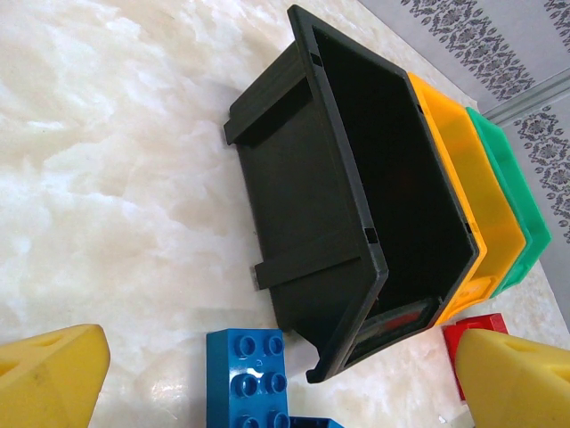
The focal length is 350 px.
Work out how much the end effector should move sideways and vertically to point at the blue brick seen at (x=246, y=381). Answer: left 0.6 in, down 2.3 in
In order to align with the black bin seen at (x=369, y=247), should the arm translate left or right? Answer: right
fingertips to the blue brick seen at (x=246, y=381), forward component along the gripper's pointing direction only? Answer: 1.4 in
